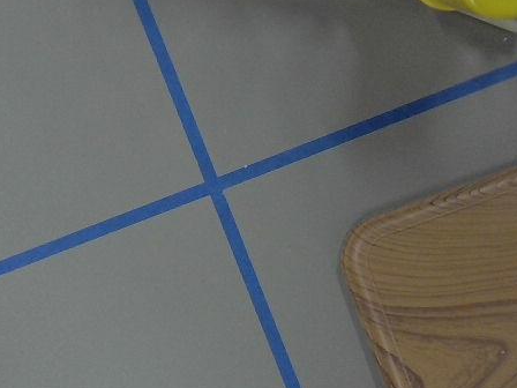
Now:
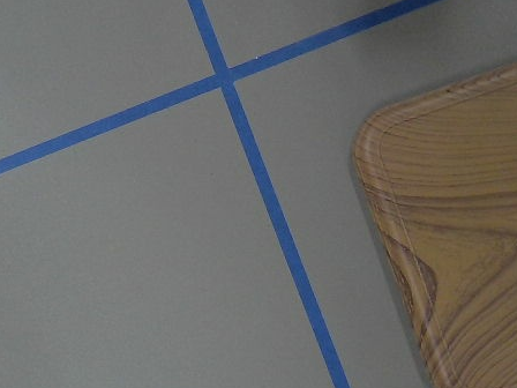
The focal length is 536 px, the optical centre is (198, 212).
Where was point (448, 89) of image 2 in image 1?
[431, 201]
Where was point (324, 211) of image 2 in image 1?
[314, 318]
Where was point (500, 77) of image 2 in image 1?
[480, 191]
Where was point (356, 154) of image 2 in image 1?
[344, 263]
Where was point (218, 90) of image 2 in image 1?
[208, 198]
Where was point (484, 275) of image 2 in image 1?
[469, 383]
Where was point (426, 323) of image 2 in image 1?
out of view
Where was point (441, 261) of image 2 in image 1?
[428, 370]
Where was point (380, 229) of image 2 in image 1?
[369, 337]
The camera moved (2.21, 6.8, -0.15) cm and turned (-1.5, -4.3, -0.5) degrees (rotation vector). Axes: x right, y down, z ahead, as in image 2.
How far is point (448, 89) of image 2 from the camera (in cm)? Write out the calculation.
Match in image 1: (431, 201)
Lens distortion: small
Without the rotation = (431, 201) rotated by (1.5, 4.3, 0.5) degrees = (481, 189)
Parallax in y = 189 - 89 = 100 px
Pixels from centre = 189 - 212 = -23 px
Depth = (focal length * move down - pixels from centre * move ahead) / parallax = (536 * 6.8 - (-23) * (-0.15)) / 100 = (3644.8 - 3.45) / 100 = 3641.35 / 100 = 36.4 cm
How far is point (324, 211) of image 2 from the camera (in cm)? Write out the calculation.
Match in image 1: (314, 318)
Lens distortion: small
Without the rotation = (314, 318) rotated by (1.5, 4.3, 0.5) degrees = (355, 307)
Parallax in y = 307 - 211 = 96 px
Pixels from centre = 307 - 212 = 95 px
Depth = (focal length * move down - pixels from centre * move ahead) / parallax = (536 * 6.8 - 95 * (-0.15)) / 96 = (3644.8 - (-14.25)) / 96 = 3659.05 / 96 = 38.1 cm
